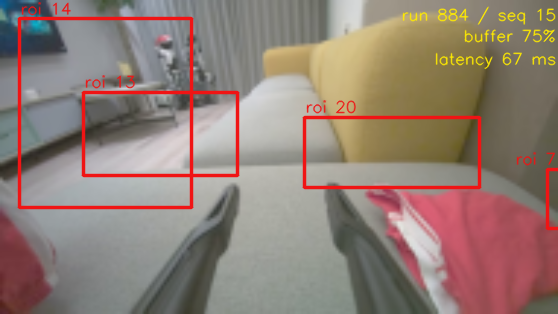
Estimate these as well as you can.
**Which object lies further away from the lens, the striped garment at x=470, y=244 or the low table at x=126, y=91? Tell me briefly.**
Farther: the low table

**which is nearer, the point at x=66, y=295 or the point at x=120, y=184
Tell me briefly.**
Looks like the point at x=66, y=295.

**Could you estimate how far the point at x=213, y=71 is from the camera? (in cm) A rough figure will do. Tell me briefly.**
370cm from the camera.

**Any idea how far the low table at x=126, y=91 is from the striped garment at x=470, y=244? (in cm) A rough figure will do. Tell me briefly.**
253cm or so.

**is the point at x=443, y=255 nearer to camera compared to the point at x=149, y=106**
Yep

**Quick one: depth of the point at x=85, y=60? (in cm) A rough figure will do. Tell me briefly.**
I'd estimate 255cm.

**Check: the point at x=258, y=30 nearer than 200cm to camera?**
Nope

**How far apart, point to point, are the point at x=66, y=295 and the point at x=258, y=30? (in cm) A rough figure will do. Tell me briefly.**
I get 396cm.

